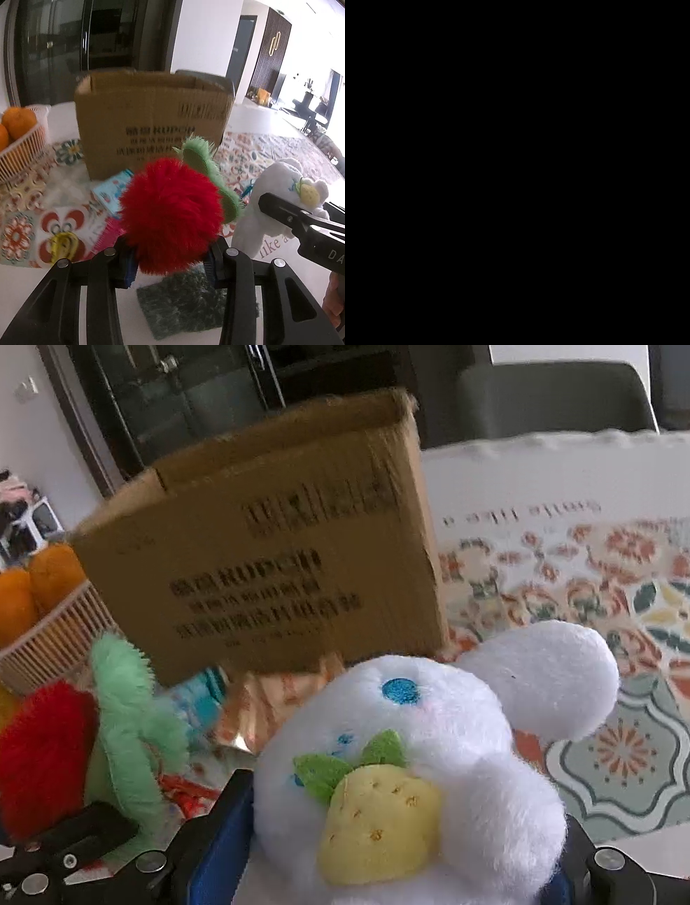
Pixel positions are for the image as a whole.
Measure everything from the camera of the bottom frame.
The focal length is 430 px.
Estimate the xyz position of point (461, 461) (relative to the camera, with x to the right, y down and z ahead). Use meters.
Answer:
(0.156, -0.229, 0.552)

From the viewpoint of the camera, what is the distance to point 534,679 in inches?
4.05

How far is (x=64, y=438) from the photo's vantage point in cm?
141.0

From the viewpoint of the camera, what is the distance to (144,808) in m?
0.12

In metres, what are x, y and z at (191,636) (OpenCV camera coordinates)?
(-0.109, 0.007, 0.293)

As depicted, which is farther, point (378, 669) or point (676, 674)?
point (676, 674)

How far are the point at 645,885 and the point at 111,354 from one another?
1.95 meters

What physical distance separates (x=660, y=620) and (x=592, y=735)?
11.9 centimetres

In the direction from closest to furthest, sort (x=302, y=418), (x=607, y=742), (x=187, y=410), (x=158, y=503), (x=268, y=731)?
(x=607, y=742) < (x=158, y=503) < (x=268, y=731) < (x=302, y=418) < (x=187, y=410)

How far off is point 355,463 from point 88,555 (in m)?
0.19

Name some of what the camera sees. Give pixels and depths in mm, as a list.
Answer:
- red plush (46,768): 118 mm

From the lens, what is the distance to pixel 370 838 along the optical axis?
0.07 m

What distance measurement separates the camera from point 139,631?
0.29 metres

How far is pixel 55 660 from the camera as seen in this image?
401 mm

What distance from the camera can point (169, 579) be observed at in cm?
26.1

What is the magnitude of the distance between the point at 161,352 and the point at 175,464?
1417mm

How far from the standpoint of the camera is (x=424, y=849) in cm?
6.9

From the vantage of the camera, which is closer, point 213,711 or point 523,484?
point 213,711
